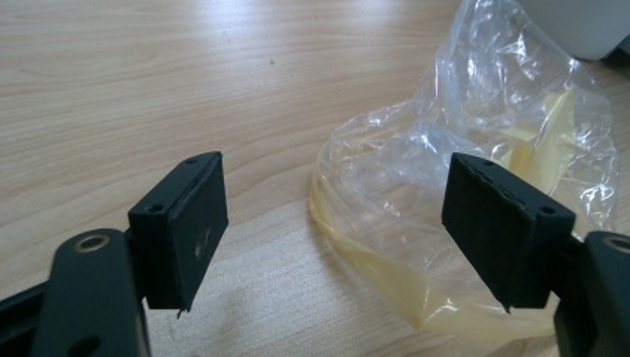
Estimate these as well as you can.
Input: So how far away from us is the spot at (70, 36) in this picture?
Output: around 218 millimetres
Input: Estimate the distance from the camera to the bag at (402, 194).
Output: around 173 millimetres
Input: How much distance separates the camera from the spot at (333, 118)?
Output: around 207 millimetres
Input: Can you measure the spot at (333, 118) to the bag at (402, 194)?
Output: around 68 millimetres
